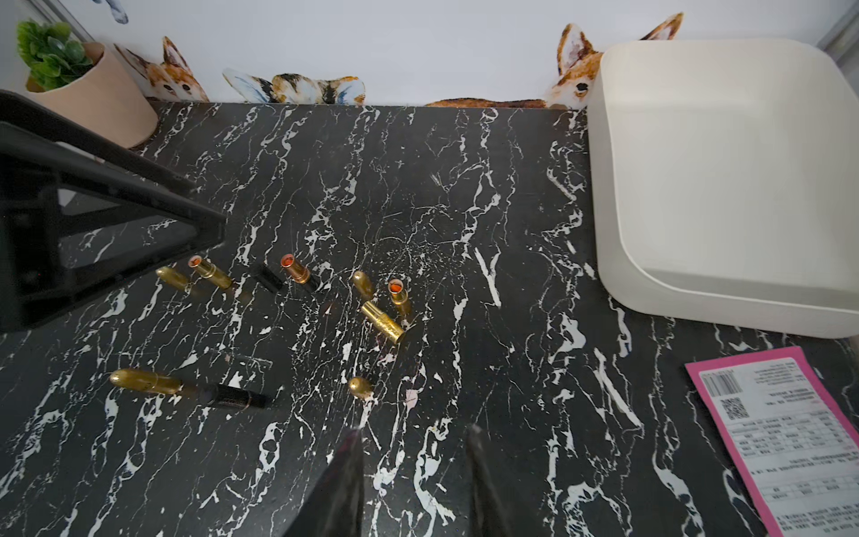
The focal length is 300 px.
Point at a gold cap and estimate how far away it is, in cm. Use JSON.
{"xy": [386, 325], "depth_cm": 35.4}
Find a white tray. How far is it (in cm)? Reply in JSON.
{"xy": [723, 125], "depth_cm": 42.6}
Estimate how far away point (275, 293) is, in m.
0.403
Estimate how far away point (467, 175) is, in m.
0.451
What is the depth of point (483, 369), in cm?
32.8
